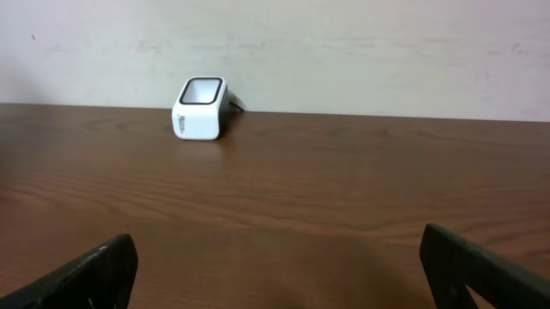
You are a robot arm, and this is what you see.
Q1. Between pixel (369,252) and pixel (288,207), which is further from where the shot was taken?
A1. Pixel (288,207)

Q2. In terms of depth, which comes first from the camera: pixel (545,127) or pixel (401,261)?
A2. Pixel (401,261)

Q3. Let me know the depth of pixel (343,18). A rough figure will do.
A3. 50 centimeters

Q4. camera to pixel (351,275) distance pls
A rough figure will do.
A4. 27 centimeters

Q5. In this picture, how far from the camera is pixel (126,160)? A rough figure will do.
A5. 47 centimeters

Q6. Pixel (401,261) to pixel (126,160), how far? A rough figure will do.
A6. 43 centimeters

